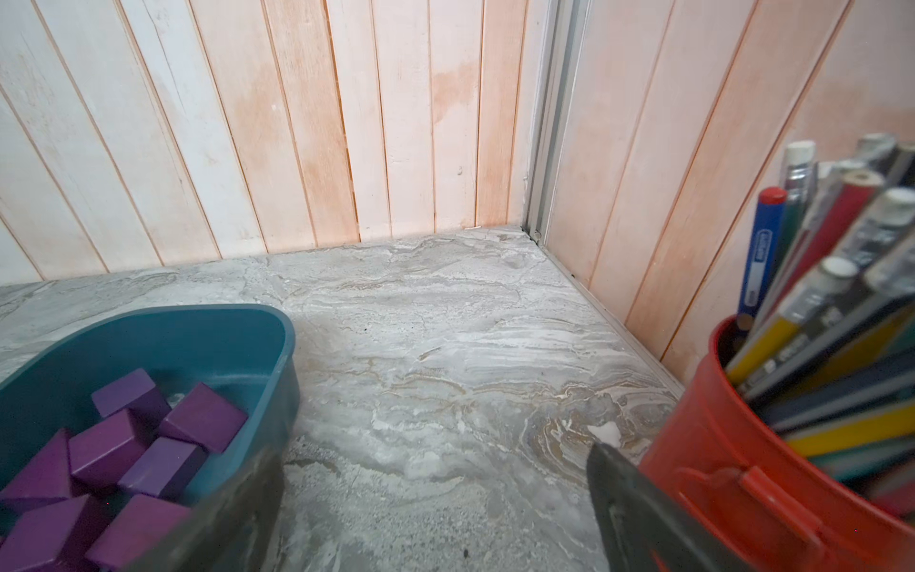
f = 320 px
The left/right gap between the gripper fingers and the purple oblong brick near (173, 459) measures 6.8 inches to the left.
In tool coordinates, the vertical delta from the gripper's pointing axis to the bin near (779, 513) is 0.8 inches down.
The bin near (779, 513) lies to the gripper's right.
Projected onto the approach axis, the distance from the fingertips to the purple oblong brick near (173, 459) comes to 2.9 inches.
Relative to the camera, the bin near (779, 513) sits at a depth of 4.0 inches.
